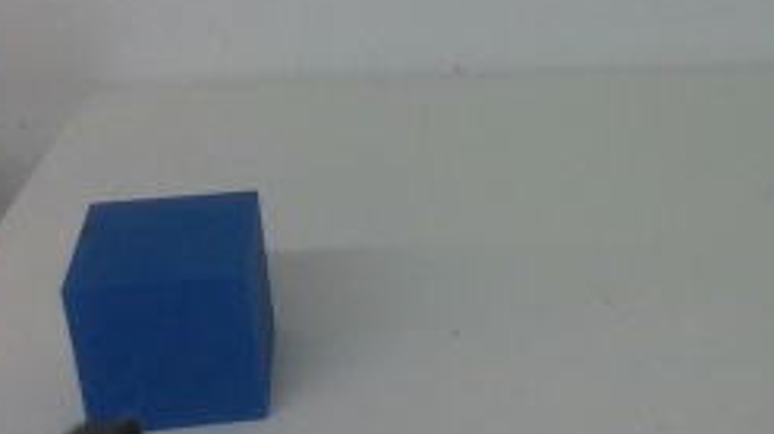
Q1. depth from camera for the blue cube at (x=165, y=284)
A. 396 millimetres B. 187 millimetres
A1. A.

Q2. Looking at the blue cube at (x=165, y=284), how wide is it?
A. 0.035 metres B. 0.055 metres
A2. B.

